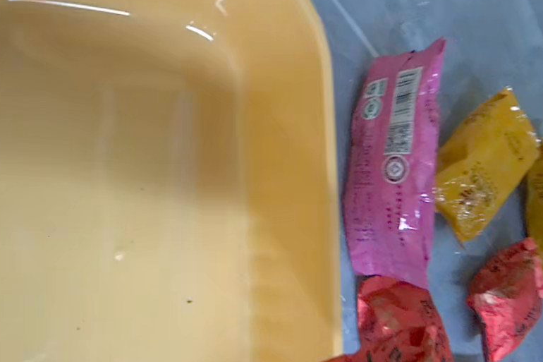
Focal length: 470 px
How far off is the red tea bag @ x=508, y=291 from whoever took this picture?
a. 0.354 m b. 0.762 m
a.
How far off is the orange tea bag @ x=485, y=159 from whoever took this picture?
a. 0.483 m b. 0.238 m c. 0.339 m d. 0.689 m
c.
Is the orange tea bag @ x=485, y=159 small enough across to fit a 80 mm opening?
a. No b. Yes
b.
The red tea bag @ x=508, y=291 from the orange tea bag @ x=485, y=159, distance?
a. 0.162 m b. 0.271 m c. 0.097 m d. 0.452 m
c.
